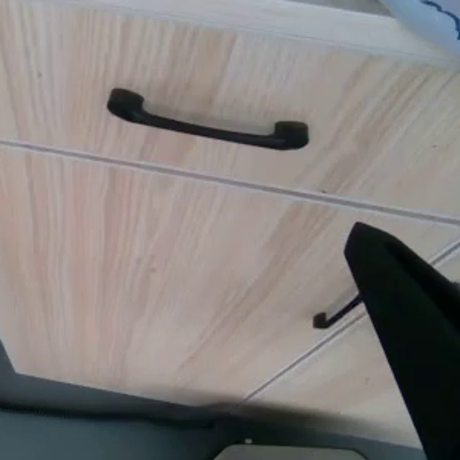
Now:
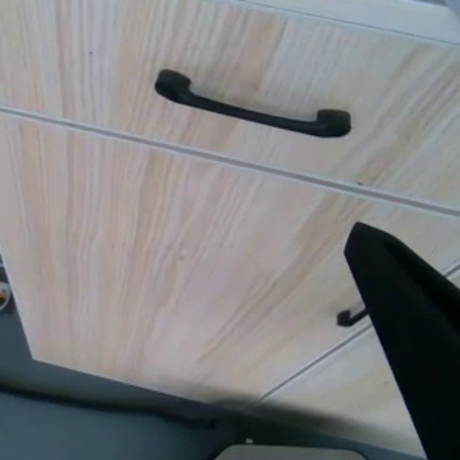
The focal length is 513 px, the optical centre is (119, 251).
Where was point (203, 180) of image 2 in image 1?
[166, 194]
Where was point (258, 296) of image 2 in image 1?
[233, 303]
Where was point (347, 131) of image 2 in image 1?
[305, 142]
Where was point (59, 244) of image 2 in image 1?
[28, 262]
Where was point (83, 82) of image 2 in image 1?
[35, 103]
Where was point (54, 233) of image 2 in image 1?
[22, 252]
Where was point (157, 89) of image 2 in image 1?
[110, 109]
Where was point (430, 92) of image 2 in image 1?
[384, 101]
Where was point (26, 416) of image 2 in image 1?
[12, 430]
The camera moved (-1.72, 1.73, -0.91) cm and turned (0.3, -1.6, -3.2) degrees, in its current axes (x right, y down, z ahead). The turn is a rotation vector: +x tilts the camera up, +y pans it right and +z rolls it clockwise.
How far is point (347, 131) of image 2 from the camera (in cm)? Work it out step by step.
Same point in image 1: (305, 142)
Lens distortion: small
Corrected for the turn = (305, 142) rotated by (-0.3, 1.6, 3.2) degrees = (327, 155)
Parallax in y = 155 - 131 = 24 px
Pixels from centre = 155 - 251 = -96 px
Depth = (focal length · move down - pixels from centre · move ahead) / parallax = (513 · 1.73 - (-96) · (-0.91)) / 24 = (887.49 - 87.36) / 24 = 800.13 / 24 = 33.3 cm
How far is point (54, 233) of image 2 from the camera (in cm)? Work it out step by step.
Same point in image 1: (22, 252)
Lens distortion: small
Corrected for the turn = (22, 252) rotated by (-0.3, 1.6, 3.2) degrees = (37, 250)
Parallax in x = 37 - 54 = -17 px
Pixels from centre = 37 - 119 = -82 px
Depth = (focal length · move right - pixels from centre · move ahead) / parallax = (513 · (-1.72) - (-82) · (-0.91)) / (-17) = (-882.36 - 74.62) / (-17) = -956.98 / (-17) = 56.3 cm
